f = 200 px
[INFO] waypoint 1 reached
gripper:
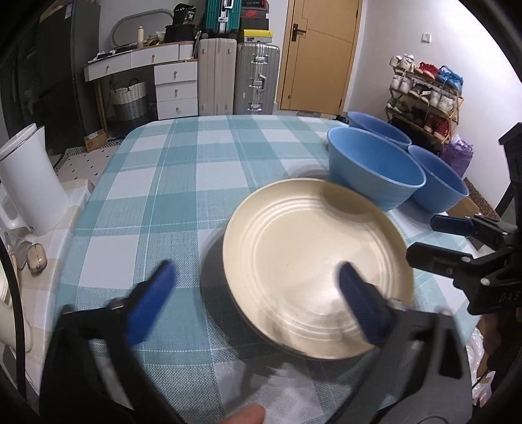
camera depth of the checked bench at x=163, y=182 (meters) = 0.345
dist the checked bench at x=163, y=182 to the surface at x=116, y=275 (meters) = 0.197
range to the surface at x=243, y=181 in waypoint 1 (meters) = 0.367
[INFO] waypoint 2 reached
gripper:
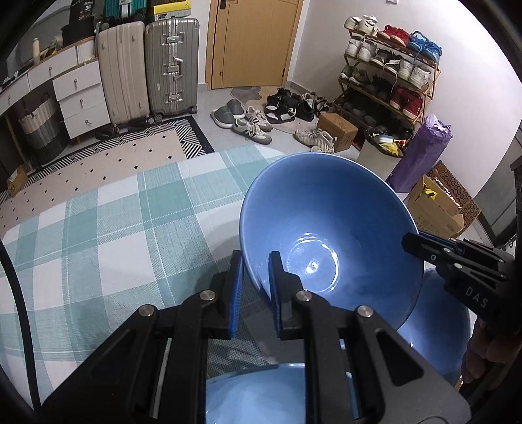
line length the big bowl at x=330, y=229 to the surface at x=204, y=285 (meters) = 0.176
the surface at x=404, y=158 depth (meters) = 1.164
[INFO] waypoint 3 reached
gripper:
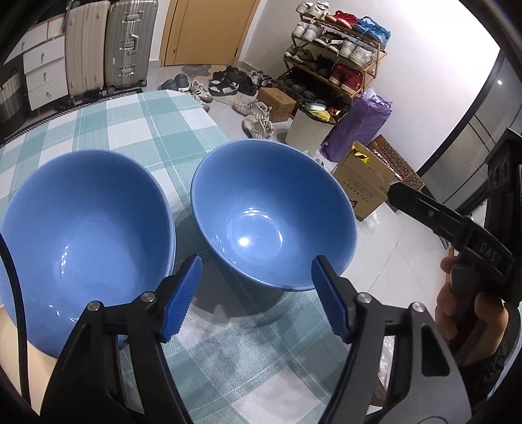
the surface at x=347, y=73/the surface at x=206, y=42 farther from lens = surface at x=206, y=42
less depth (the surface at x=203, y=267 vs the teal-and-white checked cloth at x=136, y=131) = surface at x=203, y=267
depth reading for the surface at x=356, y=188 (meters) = 1.148
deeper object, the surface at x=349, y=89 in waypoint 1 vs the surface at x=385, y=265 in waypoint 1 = surface at x=349, y=89 in waypoint 1
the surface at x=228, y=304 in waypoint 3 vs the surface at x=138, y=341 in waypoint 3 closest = surface at x=138, y=341 in waypoint 3
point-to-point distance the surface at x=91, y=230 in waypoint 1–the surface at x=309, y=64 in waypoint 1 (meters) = 2.904
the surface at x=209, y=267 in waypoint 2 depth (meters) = 0.259
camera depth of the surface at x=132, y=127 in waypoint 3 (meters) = 0.346
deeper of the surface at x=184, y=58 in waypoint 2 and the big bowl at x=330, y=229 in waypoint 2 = surface at x=184, y=58 in waypoint 2
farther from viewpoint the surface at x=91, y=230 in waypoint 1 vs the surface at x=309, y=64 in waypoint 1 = surface at x=309, y=64 in waypoint 1
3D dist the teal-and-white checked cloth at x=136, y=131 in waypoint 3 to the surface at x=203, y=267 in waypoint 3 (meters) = 0.314
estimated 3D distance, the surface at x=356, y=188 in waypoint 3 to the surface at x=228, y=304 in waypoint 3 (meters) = 1.162
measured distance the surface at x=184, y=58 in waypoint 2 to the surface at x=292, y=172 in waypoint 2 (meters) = 1.584
